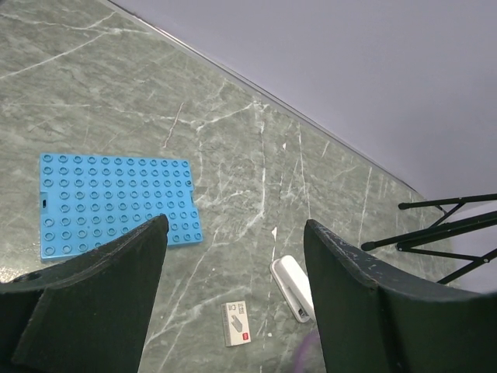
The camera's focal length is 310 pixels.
Q1. To center the gripper on the blue studded plate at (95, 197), go left or right?
A1. Left.

Q2. What distance is the blue studded plate from the camera at? A rough figure will do.
A2. Approximately 0.37m.

